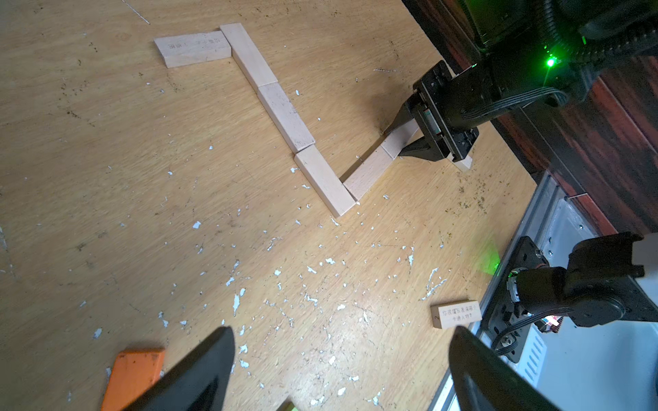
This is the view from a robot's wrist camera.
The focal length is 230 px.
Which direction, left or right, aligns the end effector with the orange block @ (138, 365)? Left.
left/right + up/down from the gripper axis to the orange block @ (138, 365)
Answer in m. Left: 0.152 metres, down: 0.092 metres.
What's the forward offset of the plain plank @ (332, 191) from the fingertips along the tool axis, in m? ~0.200 metres.
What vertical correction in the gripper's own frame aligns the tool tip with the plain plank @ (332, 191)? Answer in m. Down: 0.025 metres.
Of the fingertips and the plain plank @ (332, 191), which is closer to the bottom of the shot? The fingertips.
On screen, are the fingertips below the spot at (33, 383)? No.
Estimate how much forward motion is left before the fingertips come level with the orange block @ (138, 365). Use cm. ~4.3 centimetres.
